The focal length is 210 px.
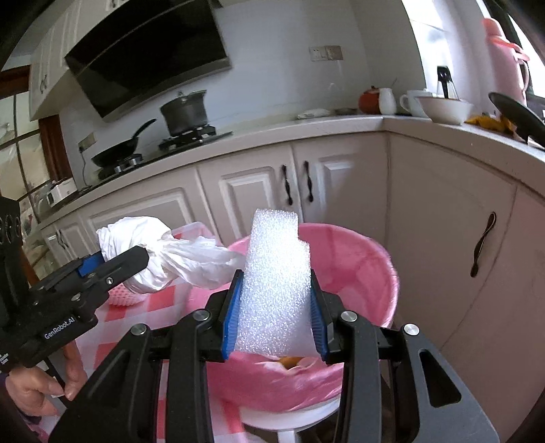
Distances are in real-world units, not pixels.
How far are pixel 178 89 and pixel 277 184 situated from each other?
91.8cm

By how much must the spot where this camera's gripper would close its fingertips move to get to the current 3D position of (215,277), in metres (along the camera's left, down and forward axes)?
(0.042, 0.000, 0.008)

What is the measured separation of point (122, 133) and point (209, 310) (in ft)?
5.017

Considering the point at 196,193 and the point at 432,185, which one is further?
the point at 196,193

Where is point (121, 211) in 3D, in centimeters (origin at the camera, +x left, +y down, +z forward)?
(62.3, -5.7, 68.5)

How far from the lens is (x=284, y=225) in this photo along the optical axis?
122 millimetres

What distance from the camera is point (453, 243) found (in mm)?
308

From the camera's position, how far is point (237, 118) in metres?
1.029

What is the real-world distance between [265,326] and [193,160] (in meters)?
0.580

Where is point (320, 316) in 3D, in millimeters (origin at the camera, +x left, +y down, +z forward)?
(-19, 38, 80)

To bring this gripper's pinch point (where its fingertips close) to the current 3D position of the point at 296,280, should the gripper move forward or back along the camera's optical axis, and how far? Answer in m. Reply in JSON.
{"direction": "back", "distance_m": 0.025}

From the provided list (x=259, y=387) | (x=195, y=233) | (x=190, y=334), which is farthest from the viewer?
(x=195, y=233)

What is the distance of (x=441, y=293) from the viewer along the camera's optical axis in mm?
351

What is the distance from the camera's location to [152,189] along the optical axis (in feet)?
2.090

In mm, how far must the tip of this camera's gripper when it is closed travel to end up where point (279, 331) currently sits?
38

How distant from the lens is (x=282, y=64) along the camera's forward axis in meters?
0.874

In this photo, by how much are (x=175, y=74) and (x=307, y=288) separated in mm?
1198

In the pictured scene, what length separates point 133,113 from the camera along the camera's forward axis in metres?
0.980

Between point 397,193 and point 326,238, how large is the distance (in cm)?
40.6

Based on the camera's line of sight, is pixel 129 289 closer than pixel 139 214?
Yes

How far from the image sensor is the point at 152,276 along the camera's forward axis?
0.140m

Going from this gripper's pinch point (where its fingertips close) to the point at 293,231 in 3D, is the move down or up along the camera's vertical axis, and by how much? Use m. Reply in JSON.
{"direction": "up", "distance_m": 0.033}

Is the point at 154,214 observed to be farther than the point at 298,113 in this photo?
No

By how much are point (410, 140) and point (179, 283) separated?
1.983 feet

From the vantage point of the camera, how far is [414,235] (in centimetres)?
48.2

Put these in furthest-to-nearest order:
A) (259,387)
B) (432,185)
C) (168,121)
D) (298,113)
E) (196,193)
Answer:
(298,113), (168,121), (196,193), (432,185), (259,387)

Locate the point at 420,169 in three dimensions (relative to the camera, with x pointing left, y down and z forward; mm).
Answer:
(-345, -130, 395)
